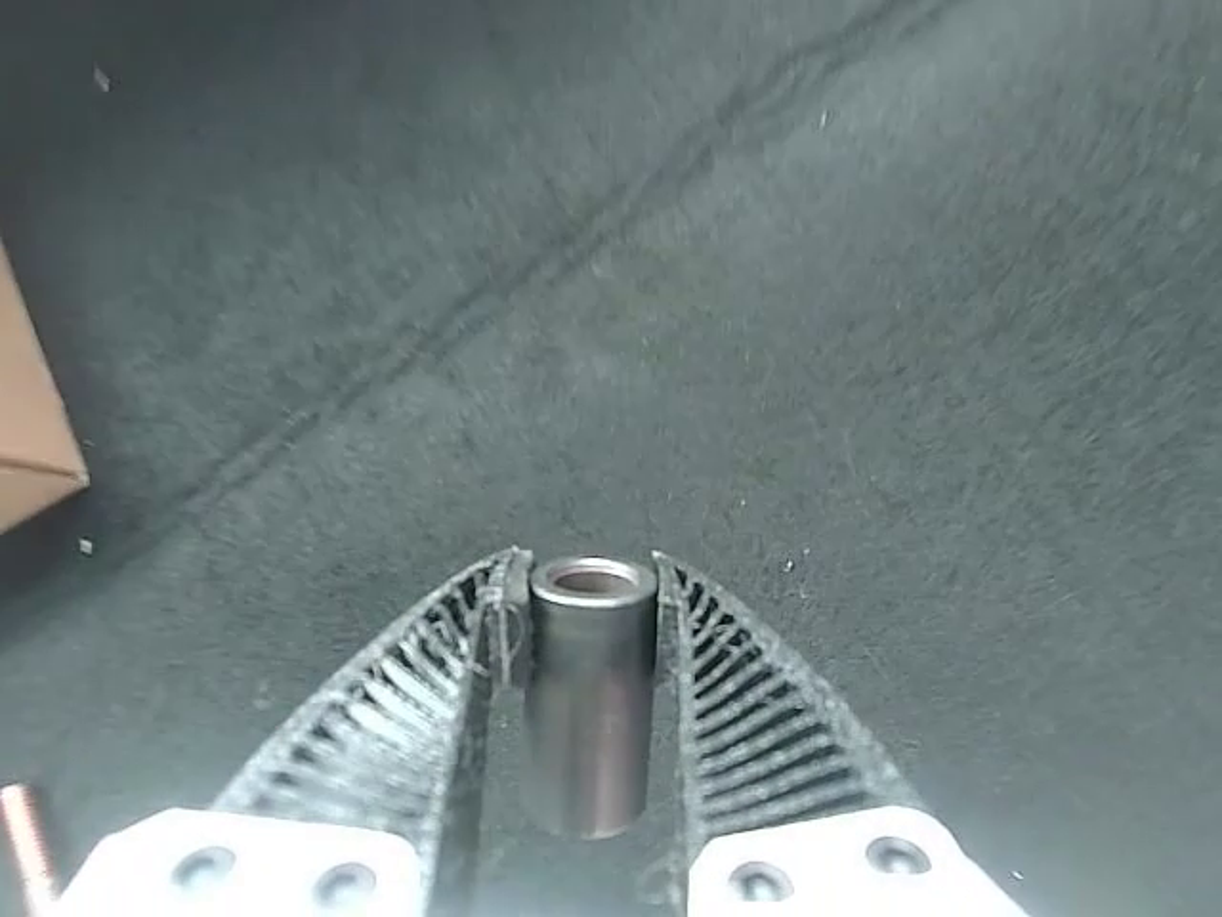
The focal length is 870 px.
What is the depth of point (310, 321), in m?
0.26
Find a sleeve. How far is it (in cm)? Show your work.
Position in the image: (590, 734)
Endpoints: (583, 837), (595, 559)
Size in the image = √((595 − 583)² + (837 − 559)²) = 278 px
Physical size ≈ 4.0 cm
Depth = focal length × physical size ÷ size in the image = 870 × 4.0 ÷ 278 = 12.5 cm
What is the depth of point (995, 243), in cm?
22.3
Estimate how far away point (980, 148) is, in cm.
22.7
